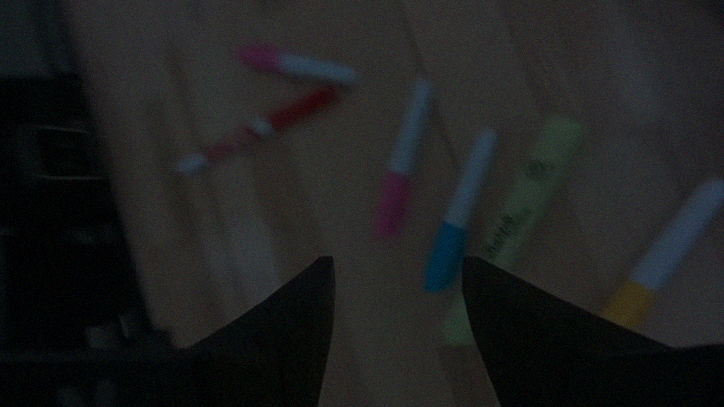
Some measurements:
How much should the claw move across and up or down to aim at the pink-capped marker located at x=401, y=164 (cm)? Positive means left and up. [-0.9, +0.8]
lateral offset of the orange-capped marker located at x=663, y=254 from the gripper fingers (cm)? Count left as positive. -11.4
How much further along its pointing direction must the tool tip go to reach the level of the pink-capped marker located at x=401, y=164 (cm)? 9.1
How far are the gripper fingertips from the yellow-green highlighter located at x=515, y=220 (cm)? 8.8
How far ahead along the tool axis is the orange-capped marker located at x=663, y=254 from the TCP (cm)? 3.8
